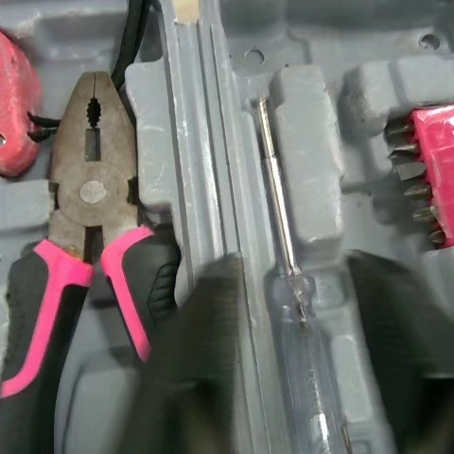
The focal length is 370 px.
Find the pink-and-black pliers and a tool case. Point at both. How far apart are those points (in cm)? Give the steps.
Pink-and-black pliers: pixel (94, 160), depth ≈ 11.6 cm
Tool case: pixel (341, 66), depth ≈ 13.9 cm
Gap across the image ≈ 9.2 cm
Depth gap = 13.9 - 11.6 = 2.3 cm
Straight-line distance = √(gap across the image² + depth gap²) = √(9.2² + 2.3²) = 9.5 cm
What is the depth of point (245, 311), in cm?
10.4
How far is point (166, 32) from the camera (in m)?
0.12
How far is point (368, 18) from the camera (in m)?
0.14
